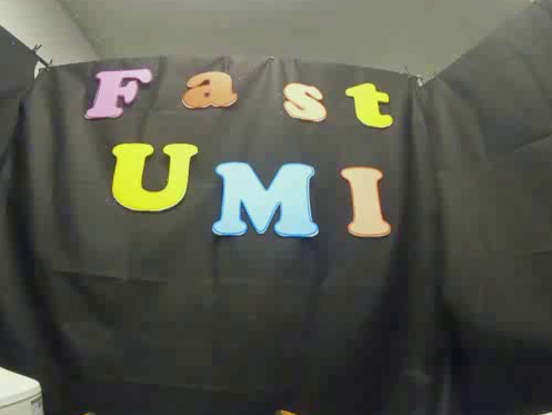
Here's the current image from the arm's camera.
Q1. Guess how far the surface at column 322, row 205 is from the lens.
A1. 130.0 centimeters

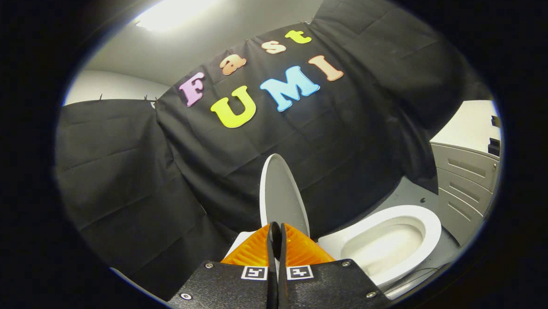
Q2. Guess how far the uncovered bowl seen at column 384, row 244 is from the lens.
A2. 31.5 centimeters

